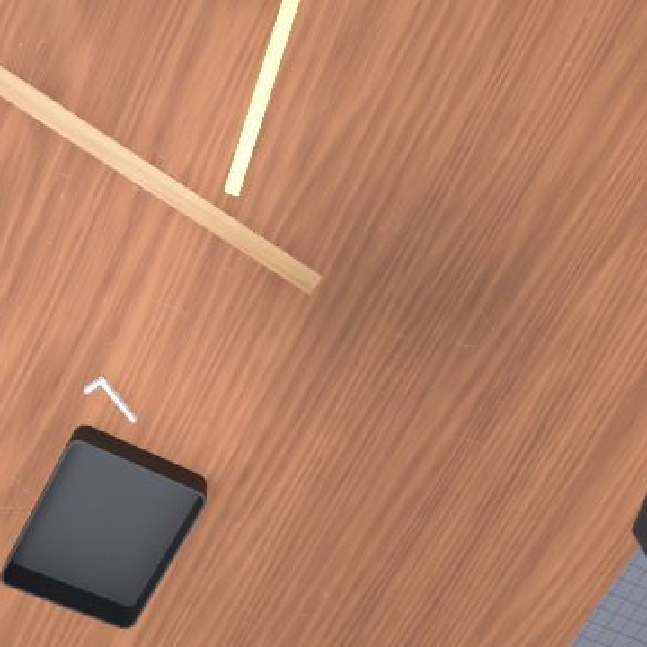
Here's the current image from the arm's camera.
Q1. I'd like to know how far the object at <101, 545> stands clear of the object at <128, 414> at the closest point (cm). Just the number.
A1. 1.4

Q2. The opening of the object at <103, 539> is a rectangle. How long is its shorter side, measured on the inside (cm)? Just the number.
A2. 9.0

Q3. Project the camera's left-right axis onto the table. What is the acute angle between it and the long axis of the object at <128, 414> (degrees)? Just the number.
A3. 58

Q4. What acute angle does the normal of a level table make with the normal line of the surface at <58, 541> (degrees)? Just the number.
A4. 0

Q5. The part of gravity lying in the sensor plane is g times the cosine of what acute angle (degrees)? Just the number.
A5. 71

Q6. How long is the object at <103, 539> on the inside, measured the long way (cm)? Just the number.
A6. 11.0

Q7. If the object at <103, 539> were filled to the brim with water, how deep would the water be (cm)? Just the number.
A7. 2.0

